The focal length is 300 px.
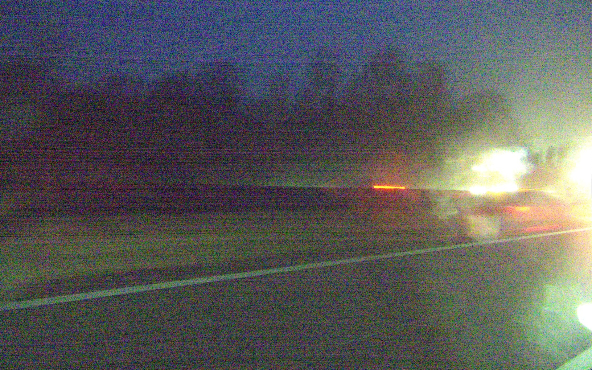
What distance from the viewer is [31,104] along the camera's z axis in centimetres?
2679

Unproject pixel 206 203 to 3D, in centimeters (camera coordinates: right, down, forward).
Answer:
(-209, 34, 693)

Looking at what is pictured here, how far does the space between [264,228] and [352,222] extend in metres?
2.56

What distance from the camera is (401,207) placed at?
9.14 m

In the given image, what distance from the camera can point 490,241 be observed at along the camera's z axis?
349 inches

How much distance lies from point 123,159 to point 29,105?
8387 millimetres

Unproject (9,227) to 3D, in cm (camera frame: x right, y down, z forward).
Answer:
(-445, 59, 467)

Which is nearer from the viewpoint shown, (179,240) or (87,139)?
(179,240)

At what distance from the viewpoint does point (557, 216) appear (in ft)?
47.8

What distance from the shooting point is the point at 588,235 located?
1035 cm

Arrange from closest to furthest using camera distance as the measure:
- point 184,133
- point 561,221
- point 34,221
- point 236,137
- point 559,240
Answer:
point 34,221 → point 559,240 → point 561,221 → point 184,133 → point 236,137

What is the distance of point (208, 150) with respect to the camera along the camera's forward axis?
34424mm

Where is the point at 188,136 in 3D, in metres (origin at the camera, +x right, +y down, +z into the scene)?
(-11.66, -5.21, 32.38)

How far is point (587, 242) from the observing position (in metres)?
8.98

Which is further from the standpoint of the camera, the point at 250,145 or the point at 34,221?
the point at 250,145

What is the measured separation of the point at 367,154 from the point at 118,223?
48.1 metres

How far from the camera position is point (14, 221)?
4712 mm

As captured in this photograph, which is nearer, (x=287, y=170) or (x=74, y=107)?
(x=74, y=107)

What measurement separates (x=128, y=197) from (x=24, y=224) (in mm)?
1965

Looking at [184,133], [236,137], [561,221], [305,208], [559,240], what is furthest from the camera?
[236,137]

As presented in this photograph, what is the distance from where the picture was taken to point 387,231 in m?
8.68

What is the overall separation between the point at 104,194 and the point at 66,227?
1635 mm

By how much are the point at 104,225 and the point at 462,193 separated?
48.6 feet
